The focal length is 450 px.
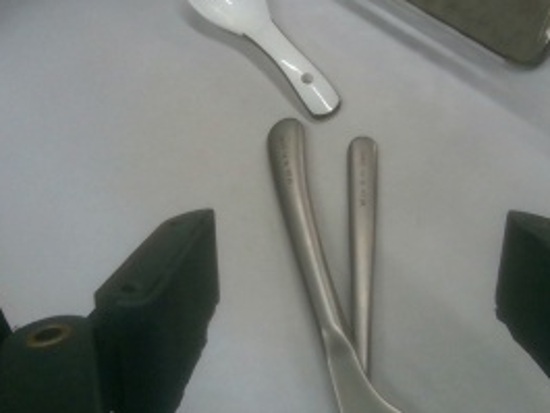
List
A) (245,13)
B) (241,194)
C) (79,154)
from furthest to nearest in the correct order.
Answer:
(245,13)
(79,154)
(241,194)

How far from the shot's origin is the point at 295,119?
0.706ft

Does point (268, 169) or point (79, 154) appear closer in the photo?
point (268, 169)

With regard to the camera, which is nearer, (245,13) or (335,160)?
(335,160)

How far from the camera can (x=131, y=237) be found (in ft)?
0.68

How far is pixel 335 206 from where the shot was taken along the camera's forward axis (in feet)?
0.64

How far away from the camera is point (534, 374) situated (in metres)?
0.15

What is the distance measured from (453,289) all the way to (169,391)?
126mm

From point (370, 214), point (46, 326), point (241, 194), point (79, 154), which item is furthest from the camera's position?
point (79, 154)

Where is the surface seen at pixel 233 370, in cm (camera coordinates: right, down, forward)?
(-1.5, 6.1, 16.9)

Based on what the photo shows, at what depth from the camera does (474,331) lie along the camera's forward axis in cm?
15.8

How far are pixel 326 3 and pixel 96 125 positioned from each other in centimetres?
14.5

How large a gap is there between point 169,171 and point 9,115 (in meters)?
0.11

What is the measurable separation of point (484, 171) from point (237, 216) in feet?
0.36

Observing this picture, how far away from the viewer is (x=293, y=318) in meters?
0.17

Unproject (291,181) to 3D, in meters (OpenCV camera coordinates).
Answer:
(0.008, -0.011, 0.202)

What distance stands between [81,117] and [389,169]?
0.16 m

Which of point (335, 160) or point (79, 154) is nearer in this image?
point (335, 160)

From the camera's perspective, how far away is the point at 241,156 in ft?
0.71

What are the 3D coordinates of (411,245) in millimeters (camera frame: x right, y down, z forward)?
(56, 16, 179)

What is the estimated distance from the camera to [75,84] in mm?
263

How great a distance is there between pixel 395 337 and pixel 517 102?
12.6 cm

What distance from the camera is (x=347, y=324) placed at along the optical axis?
0.551 ft
